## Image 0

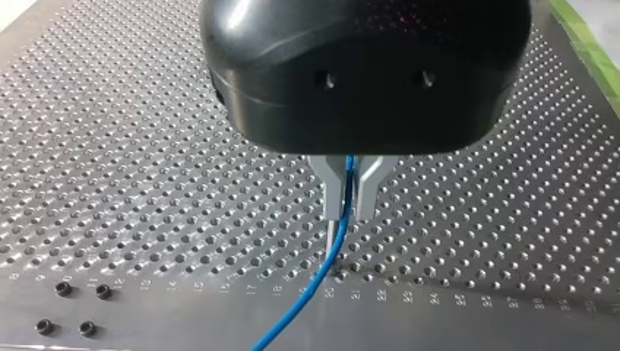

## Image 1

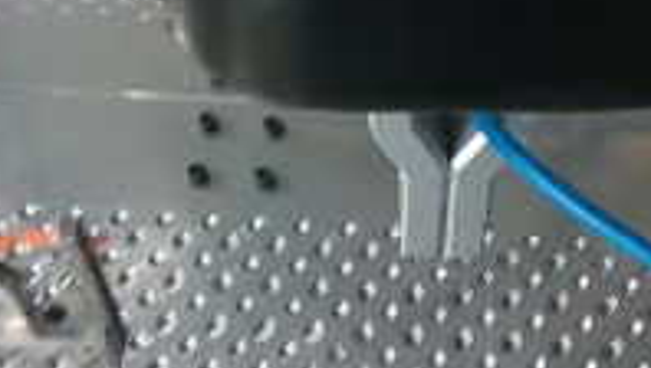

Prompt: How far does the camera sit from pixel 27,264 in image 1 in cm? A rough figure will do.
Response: 43 cm.

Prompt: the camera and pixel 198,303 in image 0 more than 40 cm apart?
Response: No.

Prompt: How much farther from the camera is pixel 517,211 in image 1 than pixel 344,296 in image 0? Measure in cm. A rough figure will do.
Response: 10 cm.

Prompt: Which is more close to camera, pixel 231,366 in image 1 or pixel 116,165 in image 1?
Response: Pixel 231,366 in image 1.

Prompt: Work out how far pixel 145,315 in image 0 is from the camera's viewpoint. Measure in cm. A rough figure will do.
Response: 32 cm.

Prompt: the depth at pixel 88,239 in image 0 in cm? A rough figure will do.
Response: 37 cm.

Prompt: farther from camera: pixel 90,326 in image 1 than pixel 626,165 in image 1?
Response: No.

